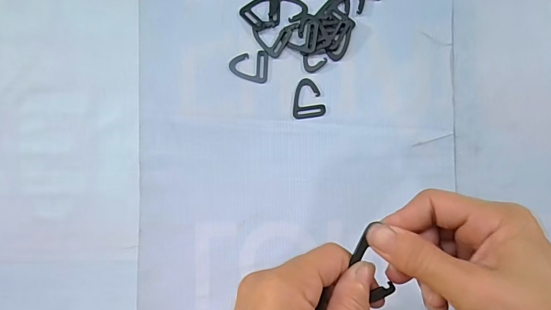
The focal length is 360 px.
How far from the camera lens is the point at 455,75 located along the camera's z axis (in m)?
0.404

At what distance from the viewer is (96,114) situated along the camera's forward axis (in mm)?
427

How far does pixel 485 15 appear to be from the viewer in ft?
1.321

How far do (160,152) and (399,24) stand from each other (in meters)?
0.308

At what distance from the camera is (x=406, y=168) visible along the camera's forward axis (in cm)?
40.2

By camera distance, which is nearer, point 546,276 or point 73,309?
point 546,276

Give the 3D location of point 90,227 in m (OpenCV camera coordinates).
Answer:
(-0.213, 0.083, 0.419)

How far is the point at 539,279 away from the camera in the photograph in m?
0.161

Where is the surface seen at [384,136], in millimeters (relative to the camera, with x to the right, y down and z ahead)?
(121, -20, 407)

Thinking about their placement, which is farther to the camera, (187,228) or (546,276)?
(187,228)

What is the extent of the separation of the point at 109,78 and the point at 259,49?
0.180 m

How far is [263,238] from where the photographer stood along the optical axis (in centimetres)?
41.0

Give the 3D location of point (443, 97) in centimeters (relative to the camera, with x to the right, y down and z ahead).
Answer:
(18.5, -6.3, 40.3)

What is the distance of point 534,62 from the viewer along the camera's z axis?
0.401 m

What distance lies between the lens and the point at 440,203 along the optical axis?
0.194 meters

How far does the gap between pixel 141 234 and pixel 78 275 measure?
0.089 meters

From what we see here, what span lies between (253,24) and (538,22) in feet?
1.025

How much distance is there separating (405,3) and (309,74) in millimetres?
136

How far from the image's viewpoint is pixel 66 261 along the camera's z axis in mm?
422

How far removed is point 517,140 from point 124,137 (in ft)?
1.451
